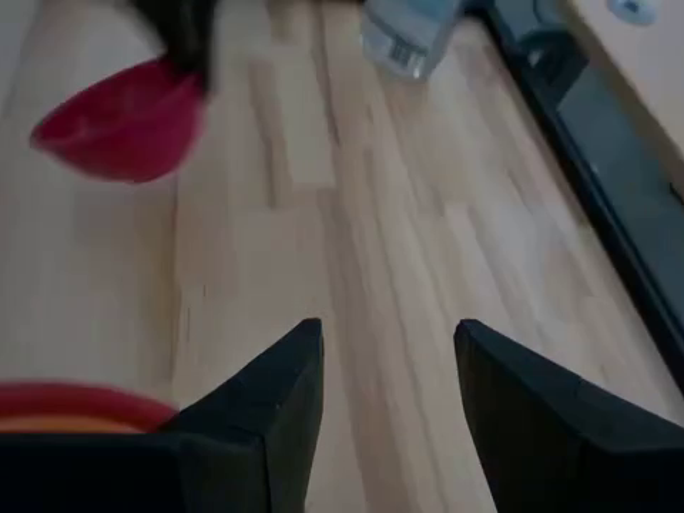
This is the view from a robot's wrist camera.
Pixel (117, 213) — depth in metres?
0.349
Pixel (151, 22) — depth in metres?
0.269
Pixel (509, 217) — depth in metres?
0.438
Pixel (183, 257) — depth in metres?
0.341
Pixel (362, 451) — depth in metres?
0.296
Pixel (204, 144) — depth in metres?
0.405
